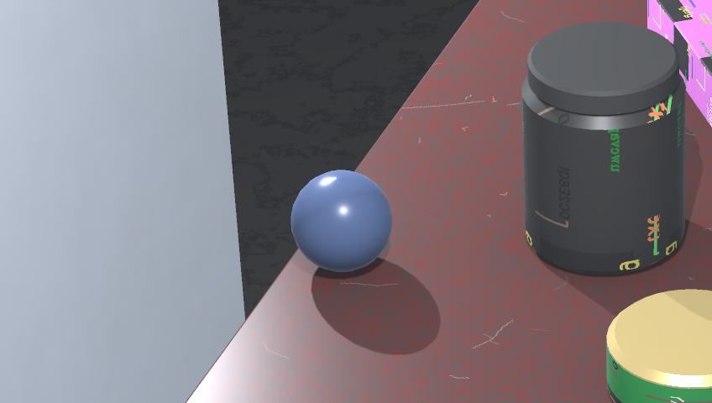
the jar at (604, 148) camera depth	154cm.
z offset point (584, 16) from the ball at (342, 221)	27cm.
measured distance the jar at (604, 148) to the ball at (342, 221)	14cm.
